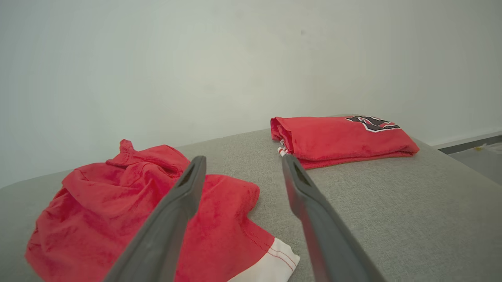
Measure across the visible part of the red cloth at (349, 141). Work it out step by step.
Actual size ≈ 20.4 cm
Edge pixels: (284, 143), (412, 140)
Apparent size = √((412 - 284)² + (143 - 140)²) = 128 px
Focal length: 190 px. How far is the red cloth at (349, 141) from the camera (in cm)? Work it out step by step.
Distance from the camera = focal length × actual size / apparent size = 190 × 20.4 / 128 = 30.3 cm
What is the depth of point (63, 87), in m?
0.549
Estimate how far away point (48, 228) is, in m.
0.193
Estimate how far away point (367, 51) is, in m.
0.570
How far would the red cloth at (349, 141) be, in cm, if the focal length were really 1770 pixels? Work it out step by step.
Distance from the camera = focal length × actual size / apparent size = 1770 × 20.4 / 128 = 282.1 cm
